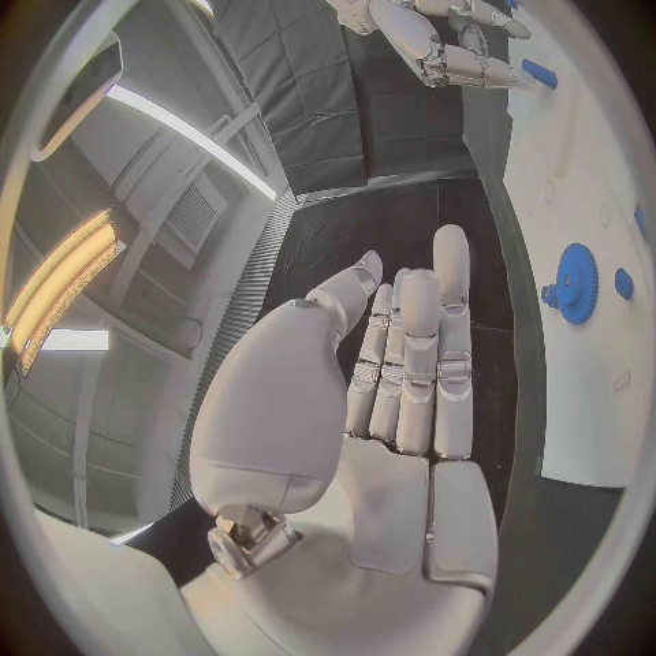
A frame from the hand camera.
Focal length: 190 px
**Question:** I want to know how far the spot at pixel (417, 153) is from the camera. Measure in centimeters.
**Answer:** It's roughly 88.9 centimeters from the lens.

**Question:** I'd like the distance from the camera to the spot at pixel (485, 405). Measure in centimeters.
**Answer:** The camera is 50.4 centimeters from the spot at pixel (485, 405).

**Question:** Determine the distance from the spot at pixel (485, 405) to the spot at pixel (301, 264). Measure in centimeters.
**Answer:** Roughly 110.6 centimeters in a straight line.

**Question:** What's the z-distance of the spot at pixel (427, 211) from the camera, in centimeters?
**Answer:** 87.5 centimeters.

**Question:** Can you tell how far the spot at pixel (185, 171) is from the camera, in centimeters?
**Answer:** Estimated at 113.4 centimeters.

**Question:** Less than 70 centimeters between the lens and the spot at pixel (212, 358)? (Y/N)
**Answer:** N

